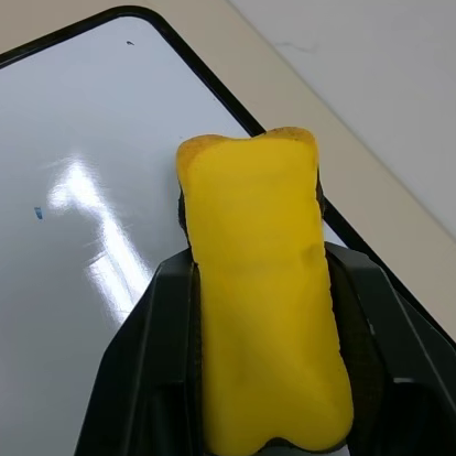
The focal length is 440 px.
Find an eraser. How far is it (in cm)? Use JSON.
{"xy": [264, 312], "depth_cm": 7.5}
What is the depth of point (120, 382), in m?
0.06
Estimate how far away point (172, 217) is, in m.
0.11
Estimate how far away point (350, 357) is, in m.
0.07
